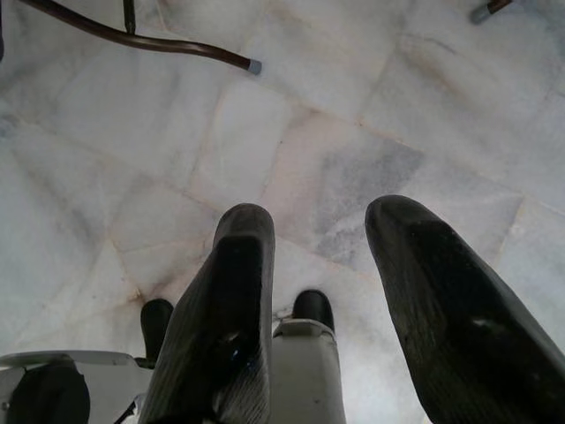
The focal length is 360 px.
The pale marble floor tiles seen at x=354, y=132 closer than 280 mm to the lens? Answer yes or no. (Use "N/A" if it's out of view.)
no
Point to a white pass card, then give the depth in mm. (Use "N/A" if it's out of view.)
N/A
